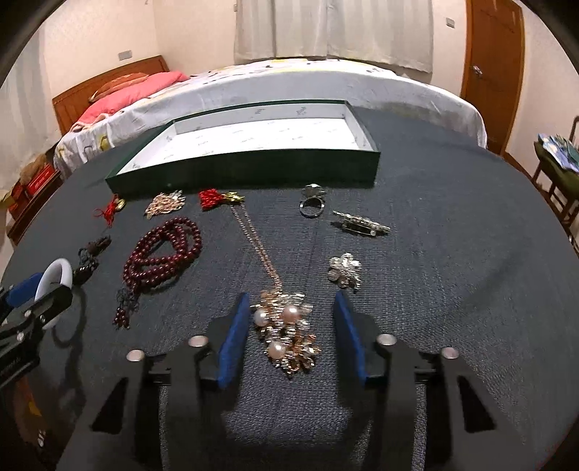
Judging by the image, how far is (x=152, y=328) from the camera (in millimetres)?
117

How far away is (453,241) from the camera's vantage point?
0.487ft

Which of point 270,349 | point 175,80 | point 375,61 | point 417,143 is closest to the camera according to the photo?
point 270,349

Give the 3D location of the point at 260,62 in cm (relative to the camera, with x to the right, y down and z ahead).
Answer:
(-25.0, -136.6, 126.1)

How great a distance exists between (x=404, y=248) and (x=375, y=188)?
2.90 inches

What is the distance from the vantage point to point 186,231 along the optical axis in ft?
0.571

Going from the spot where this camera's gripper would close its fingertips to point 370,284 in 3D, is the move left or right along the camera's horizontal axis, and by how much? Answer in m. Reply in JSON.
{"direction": "right", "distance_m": 0.048}

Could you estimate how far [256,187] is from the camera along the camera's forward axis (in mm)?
206

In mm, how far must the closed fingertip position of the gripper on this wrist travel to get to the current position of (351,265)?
41

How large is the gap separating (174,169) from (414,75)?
6.800ft

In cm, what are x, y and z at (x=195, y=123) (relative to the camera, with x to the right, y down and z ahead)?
(-18.4, -22.5, 34.6)

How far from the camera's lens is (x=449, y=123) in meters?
0.426

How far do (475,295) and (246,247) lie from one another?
172mm

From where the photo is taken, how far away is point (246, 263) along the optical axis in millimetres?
149

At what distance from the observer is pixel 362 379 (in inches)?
2.38

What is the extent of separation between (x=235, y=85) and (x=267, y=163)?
486mm

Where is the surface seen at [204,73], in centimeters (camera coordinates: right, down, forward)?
(-76.5, -146.6, 139.4)

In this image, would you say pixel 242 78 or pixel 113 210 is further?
pixel 242 78

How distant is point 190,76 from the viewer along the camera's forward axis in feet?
4.905

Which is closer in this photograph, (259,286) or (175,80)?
(259,286)

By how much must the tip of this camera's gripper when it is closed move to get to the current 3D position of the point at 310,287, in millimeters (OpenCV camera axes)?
(9, -9, 5)

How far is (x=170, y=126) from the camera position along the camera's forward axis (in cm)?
33.2

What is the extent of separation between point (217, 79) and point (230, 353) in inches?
37.76

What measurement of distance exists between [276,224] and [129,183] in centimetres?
19.9

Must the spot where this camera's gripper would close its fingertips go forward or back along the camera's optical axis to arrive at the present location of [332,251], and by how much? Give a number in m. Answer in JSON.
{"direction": "forward", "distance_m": 0.022}

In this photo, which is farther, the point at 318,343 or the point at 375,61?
the point at 375,61

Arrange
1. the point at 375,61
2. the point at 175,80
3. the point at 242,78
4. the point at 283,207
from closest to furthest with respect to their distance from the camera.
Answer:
1. the point at 283,207
2. the point at 242,78
3. the point at 175,80
4. the point at 375,61
